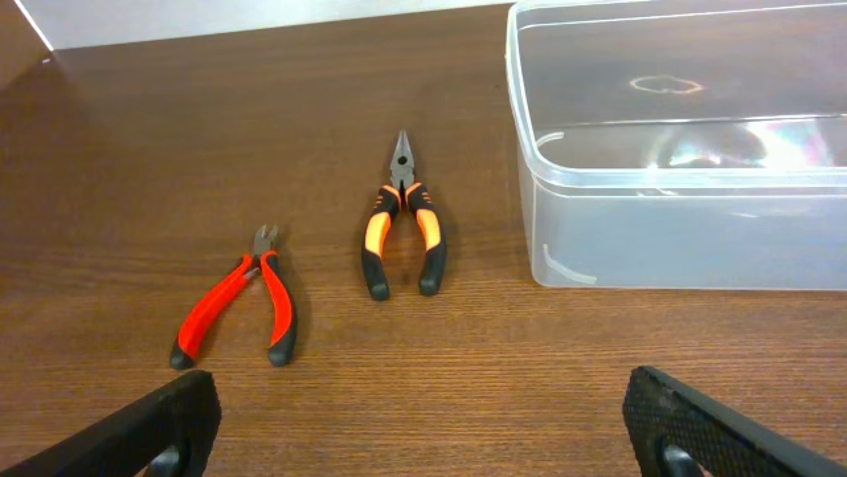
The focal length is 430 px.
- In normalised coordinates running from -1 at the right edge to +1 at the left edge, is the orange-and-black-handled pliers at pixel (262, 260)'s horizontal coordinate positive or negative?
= positive
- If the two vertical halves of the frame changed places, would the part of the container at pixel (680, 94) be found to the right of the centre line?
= no
